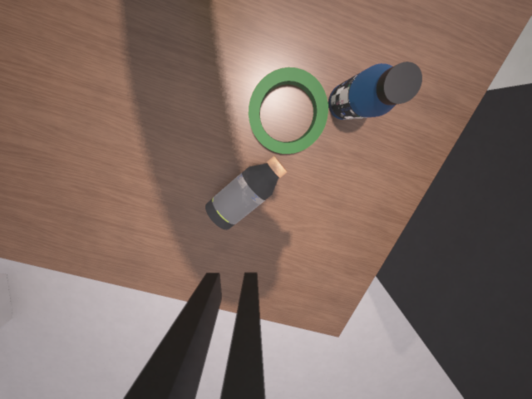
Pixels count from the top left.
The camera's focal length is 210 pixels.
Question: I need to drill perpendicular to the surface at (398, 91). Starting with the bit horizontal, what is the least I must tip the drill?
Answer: 90 degrees

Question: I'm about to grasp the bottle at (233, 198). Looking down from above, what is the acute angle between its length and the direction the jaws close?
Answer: 39 degrees

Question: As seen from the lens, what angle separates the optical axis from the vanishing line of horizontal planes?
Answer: 70 degrees

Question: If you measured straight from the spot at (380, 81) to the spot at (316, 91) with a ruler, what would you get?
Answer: 10 centimeters

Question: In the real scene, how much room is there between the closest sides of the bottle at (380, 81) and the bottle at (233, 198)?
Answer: 10 centimeters

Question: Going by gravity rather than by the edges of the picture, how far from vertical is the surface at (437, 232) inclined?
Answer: 0 degrees

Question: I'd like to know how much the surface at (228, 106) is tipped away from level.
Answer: 0 degrees

